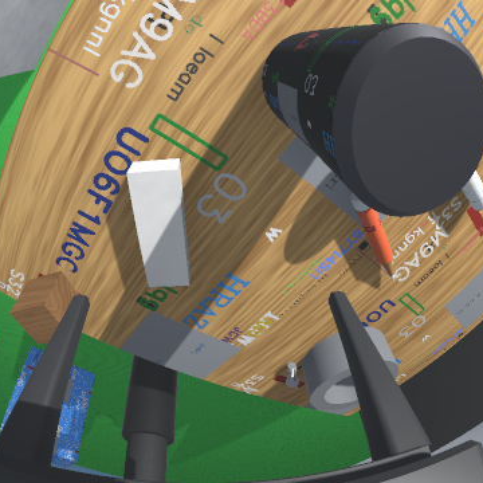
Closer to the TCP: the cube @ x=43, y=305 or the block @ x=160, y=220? The block
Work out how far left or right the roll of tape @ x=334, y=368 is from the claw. Right 5.1 in
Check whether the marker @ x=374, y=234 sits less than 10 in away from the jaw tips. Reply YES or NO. YES
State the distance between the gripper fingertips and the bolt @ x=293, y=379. 10.8 in
